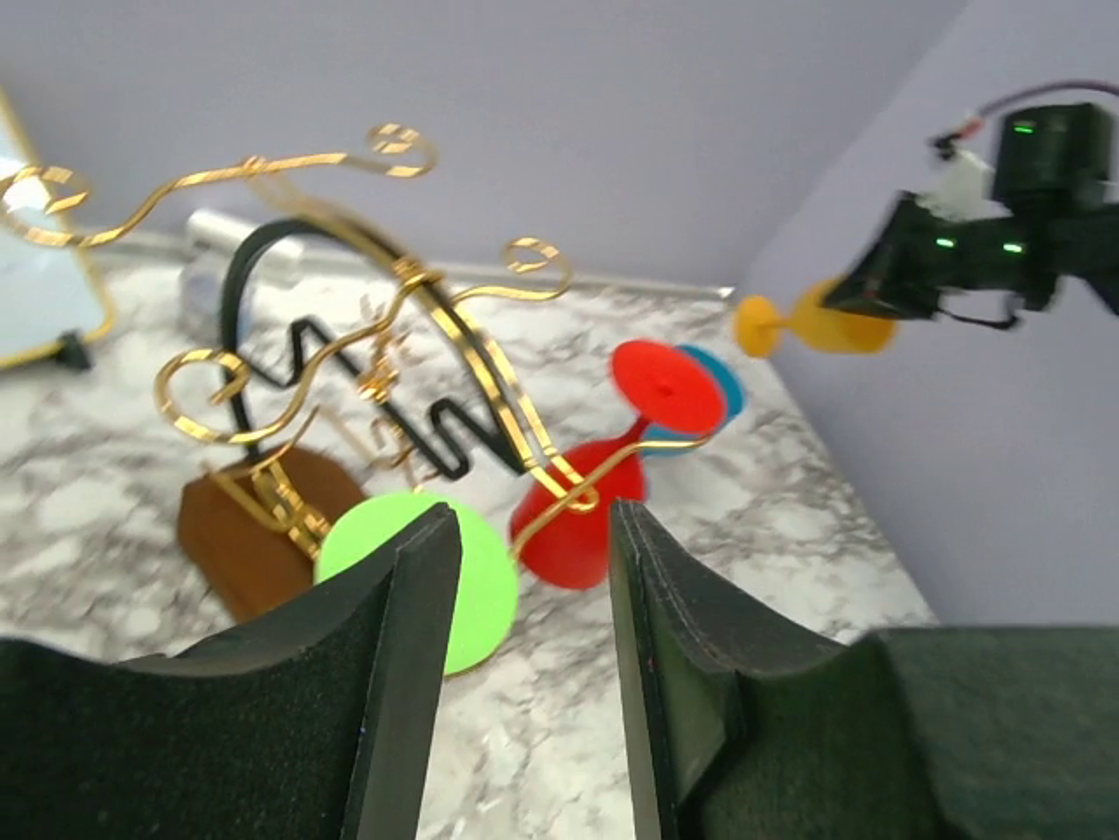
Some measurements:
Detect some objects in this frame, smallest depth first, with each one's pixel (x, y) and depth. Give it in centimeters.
1. green plastic cup: [488, 585], 26.0 cm
2. red plastic goblet: [567, 546], 45.7 cm
3. brown wooden base: [252, 569], 48.4 cm
4. gold metal rack: [263, 489], 50.1 cm
5. whiteboard: [46, 294], 50.7 cm
6. blue plastic cup: [735, 394], 62.7 cm

